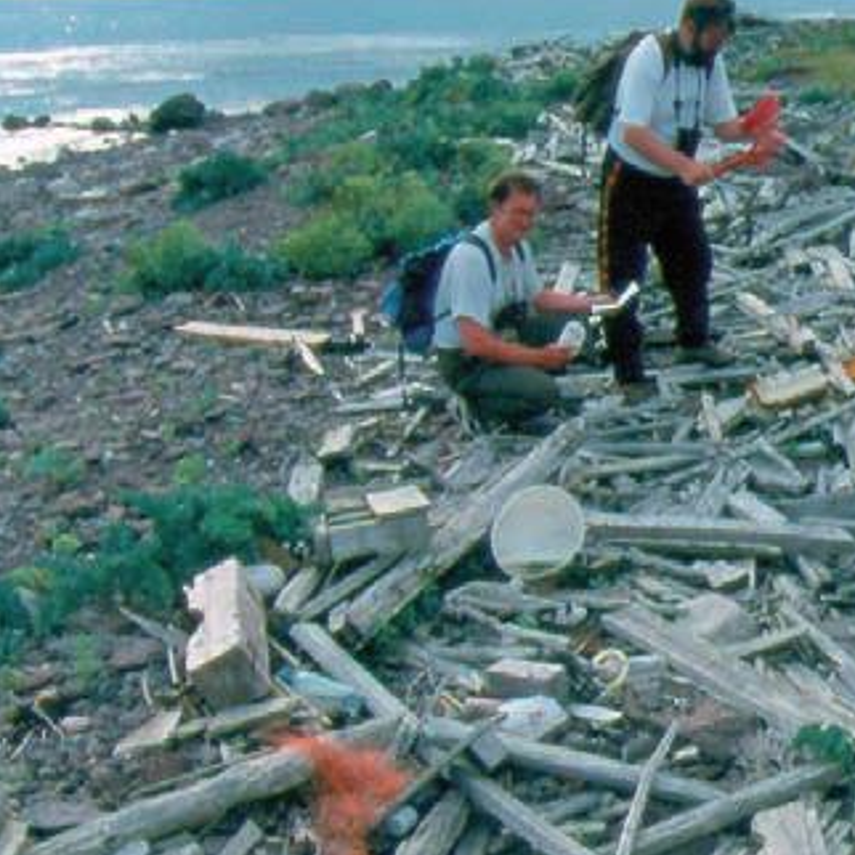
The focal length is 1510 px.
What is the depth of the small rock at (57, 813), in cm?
618.6
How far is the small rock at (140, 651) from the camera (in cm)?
737.5
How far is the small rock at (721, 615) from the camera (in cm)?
725.4
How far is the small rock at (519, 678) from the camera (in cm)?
675.4
